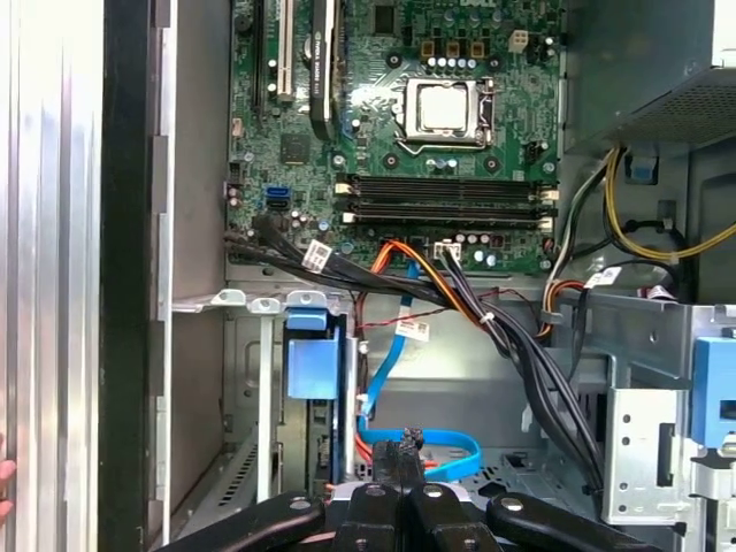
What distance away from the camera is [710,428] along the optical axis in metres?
0.189

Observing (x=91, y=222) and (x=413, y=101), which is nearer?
(x=413, y=101)

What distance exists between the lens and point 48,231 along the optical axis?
0.354 meters

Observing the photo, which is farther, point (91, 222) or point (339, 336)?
point (91, 222)

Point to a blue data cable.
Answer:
(465,468)

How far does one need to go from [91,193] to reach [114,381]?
0.233 metres

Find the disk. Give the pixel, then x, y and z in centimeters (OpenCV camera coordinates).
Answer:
(312, 361), at (-2.4, 3.5, 20.0)

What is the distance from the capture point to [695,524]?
0.200 m

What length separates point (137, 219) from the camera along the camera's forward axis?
0.180m

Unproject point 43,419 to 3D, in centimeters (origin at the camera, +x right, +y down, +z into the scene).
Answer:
(-25.8, 10.9, 35.9)

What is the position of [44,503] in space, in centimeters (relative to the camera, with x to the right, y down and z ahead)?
(-25.9, 17.7, 36.2)

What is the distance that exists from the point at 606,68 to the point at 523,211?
0.338 feet

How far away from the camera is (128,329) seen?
181 millimetres

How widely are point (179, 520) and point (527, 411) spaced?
0.710ft

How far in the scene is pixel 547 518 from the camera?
107mm

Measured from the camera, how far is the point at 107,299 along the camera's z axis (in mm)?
180

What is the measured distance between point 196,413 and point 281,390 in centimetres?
11.1

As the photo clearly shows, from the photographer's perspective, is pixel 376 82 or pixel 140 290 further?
pixel 376 82

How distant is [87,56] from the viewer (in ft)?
1.147
